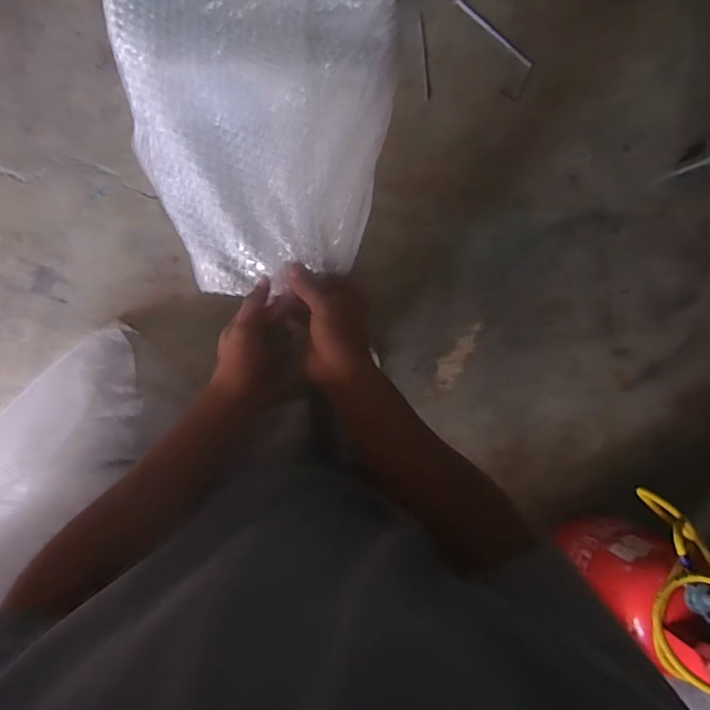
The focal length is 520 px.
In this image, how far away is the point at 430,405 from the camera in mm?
1550

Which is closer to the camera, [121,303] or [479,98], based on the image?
[121,303]

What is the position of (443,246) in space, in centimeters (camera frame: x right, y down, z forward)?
(26.6, -32.6, 153.4)

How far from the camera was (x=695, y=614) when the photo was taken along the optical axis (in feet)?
3.749

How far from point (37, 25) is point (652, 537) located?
6.862 feet

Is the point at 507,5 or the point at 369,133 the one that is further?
the point at 507,5

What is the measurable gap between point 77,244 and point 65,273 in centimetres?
8.2

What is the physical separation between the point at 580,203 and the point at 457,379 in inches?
27.59

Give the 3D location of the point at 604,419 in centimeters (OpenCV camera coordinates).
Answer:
(78.1, 19.9, 162.0)

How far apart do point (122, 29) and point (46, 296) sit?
102.8 centimetres

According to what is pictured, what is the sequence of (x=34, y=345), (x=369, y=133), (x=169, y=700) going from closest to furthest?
1. (x=169, y=700)
2. (x=369, y=133)
3. (x=34, y=345)

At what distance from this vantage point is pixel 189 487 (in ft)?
1.546

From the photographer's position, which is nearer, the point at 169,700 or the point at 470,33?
the point at 169,700

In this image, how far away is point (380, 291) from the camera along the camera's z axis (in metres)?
1.494

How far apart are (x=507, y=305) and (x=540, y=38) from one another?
86.0cm

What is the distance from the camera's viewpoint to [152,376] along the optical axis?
4.892 ft

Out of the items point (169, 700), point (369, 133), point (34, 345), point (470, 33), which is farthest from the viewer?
point (470, 33)

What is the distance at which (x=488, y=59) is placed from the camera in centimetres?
156.3

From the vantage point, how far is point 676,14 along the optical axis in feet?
5.032

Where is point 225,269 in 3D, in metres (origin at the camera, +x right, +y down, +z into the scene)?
(-0.137, -0.092, 0.554)

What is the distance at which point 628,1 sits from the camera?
153.7 centimetres

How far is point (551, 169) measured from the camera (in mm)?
1643

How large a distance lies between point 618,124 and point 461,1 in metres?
0.613
